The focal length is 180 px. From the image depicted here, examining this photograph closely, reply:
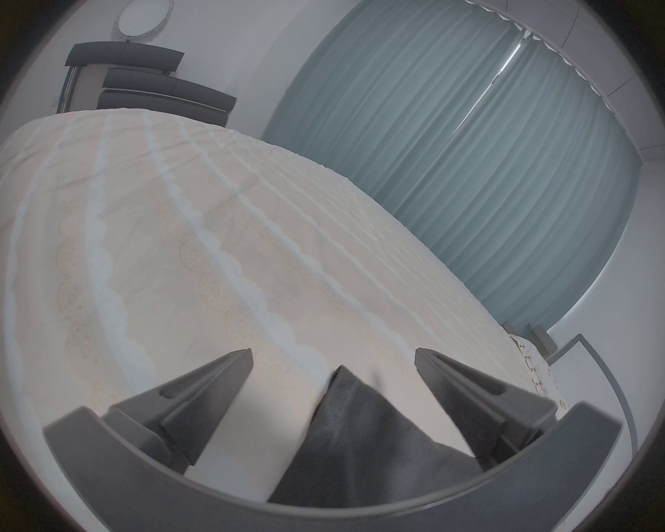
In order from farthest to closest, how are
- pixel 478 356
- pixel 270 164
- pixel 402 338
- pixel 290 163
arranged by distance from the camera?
pixel 290 163 > pixel 270 164 > pixel 478 356 > pixel 402 338

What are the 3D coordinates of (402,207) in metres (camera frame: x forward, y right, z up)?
(1.248, 0.526, 0.431)

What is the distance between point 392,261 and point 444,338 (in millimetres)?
165

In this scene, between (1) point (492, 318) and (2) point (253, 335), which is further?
(1) point (492, 318)

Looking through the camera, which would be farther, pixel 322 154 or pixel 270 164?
pixel 322 154

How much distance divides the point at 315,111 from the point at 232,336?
1931 millimetres

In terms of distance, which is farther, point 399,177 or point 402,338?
point 399,177

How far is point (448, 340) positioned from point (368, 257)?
181 millimetres

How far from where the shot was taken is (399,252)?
421mm

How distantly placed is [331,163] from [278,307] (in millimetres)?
1579

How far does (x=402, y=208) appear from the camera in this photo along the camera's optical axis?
124.9 centimetres

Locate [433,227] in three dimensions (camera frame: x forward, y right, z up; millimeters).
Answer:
(1180, 735, 277)

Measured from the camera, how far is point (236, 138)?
0.366m

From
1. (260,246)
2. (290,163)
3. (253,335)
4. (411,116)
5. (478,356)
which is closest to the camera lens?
(253,335)

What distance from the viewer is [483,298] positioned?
43.21 inches

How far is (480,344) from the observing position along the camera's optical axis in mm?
325

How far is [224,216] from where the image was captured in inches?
5.76

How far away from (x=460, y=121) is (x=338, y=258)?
1.506 metres

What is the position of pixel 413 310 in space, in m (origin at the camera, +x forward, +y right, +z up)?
(0.233, 0.114, -0.062)

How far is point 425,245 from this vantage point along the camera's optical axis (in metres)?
1.234

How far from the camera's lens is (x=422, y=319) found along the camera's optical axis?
0.229 meters

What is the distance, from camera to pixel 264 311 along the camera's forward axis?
10.7 cm

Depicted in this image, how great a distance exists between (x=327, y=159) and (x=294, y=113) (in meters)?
0.669
